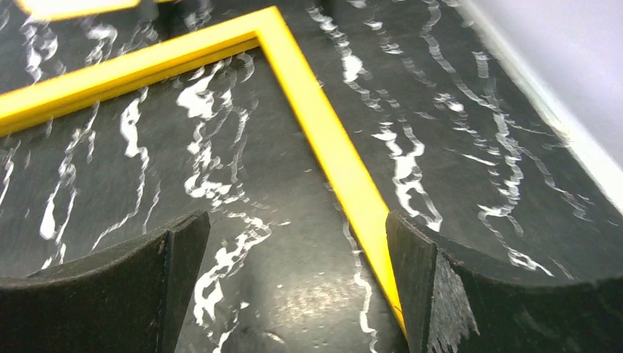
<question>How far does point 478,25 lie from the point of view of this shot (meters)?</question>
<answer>0.266 meters</answer>
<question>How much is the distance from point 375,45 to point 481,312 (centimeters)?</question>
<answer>23.7 centimeters</answer>
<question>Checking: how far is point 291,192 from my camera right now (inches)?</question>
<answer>8.2 inches</answer>
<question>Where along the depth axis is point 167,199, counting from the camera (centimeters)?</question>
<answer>21.1 centimeters</answer>
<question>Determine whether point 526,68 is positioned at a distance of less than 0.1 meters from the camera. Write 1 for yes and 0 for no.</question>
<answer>0</answer>
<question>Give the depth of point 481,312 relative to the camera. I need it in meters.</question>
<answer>0.069 meters</answer>
